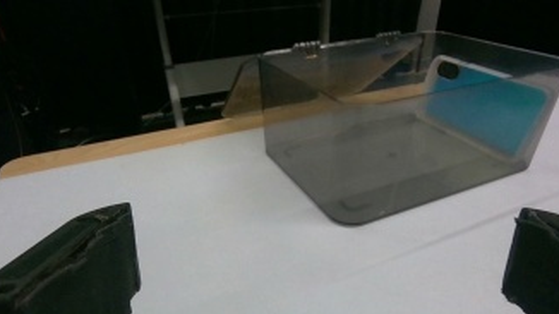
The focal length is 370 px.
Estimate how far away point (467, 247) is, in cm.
27.1
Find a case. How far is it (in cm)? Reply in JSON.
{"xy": [405, 115], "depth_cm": 25.4}
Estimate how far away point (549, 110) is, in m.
0.324
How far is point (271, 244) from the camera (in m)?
0.279
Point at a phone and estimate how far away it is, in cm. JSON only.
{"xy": [487, 107], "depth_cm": 28.6}
